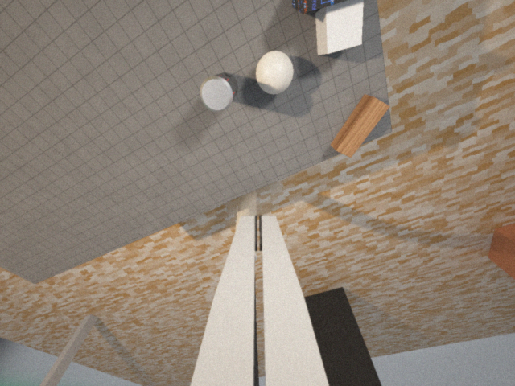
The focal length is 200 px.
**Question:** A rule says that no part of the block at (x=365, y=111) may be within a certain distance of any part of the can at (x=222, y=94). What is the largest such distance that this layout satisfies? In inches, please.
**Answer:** 10 inches

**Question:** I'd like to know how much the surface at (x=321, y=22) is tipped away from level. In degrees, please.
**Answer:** 90°

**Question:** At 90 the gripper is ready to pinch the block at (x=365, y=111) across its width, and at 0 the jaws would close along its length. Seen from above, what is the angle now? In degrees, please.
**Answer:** 65°

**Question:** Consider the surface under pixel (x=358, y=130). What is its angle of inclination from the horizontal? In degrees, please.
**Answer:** 0°

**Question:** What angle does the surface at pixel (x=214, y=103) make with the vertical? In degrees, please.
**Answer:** 90°

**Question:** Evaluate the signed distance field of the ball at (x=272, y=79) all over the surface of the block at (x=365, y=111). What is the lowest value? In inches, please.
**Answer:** 7 inches

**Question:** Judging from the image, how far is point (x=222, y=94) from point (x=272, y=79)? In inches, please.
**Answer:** 4 inches

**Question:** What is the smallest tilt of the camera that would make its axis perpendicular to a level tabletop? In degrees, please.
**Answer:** 34°

